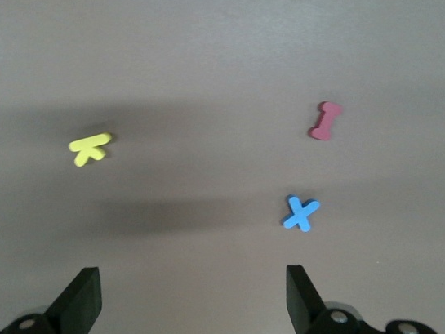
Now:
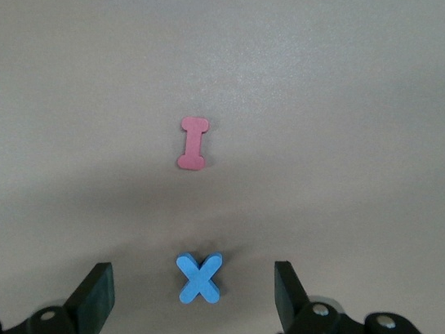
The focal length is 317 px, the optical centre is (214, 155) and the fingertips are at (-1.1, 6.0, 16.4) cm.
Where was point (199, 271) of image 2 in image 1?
[302, 209]
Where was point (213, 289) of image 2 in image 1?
[307, 223]
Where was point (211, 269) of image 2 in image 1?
[310, 209]
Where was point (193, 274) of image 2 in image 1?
[297, 210]
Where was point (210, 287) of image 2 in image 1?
[306, 221]
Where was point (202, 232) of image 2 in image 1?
[309, 183]
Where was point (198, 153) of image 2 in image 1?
[327, 129]
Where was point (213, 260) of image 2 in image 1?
[313, 203]
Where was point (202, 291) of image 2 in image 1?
[300, 222]
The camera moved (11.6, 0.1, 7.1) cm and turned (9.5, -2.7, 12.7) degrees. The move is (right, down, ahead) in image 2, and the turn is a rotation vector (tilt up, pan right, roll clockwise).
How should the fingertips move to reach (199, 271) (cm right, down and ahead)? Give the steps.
Match in image 1: (302, 209)
Lens distortion: small
With the camera's turn undone = (302, 209) rotated by (-9.5, 2.7, -12.7) degrees = (338, 242)
Shift in x = 338 - 199 = 139 px
Pixels from centre = 338 - 214 = 124 px
Depth = (focal length × move right - pixels from centre × move ahead) / shift = (317 × 11.6 - 124 × 7.1) / 139 = (3677.2 - 880.4) / 139 = 2796.8 / 139 = 20.1 cm
Right of the camera = (x - centre x) × depth / focal length = (199 - 214) × 20.1 / 317 = -1.0 cm
Down from the camera = (y - centre y) × depth / focal length = (271 - 155) × 20.1 / 317 = 7.4 cm
From the fingertips = (right, down, depth) - fingertips = (-1.0, 7.4, 20.1) - (-1.1, 6.0, 16.4) = (0.1, 1.4, 3.7) cm
Would the fingertips close on that exact spot? no
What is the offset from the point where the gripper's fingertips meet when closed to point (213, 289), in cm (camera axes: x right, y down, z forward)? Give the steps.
Match in image 1: (307, 223)
Lens distortion: small
With the camera's turn undone = (307, 223) rotated by (-9.5, 2.7, -12.7) degrees = (348, 256)
Shift in x = 348 - 213 = 135 px
Pixels from centre = 348 - 214 = 134 px
Depth = (focal length × move right - pixels from centre × move ahead) / shift = (317 × 11.6 - 134 × 7.1) / 135 = (3677.2 - 951.4) / 135 = 2725.8 / 135 = 20.2 cm
Right of the camera = (x - centre x) × depth / focal length = (213 - 214) × 20.2 / 317 = -0.1 cm
Down from the camera = (y - centre y) × depth / focal length = (289 - 155) × 20.2 / 317 = 8.5 cm
From the fingertips = (right, down, depth) - fingertips = (-0.1, 8.5, 20.2) - (-1.1, 6.0, 16.4) = (1.0, 2.5, 3.8) cm
Would the fingertips close on that exact spot? no
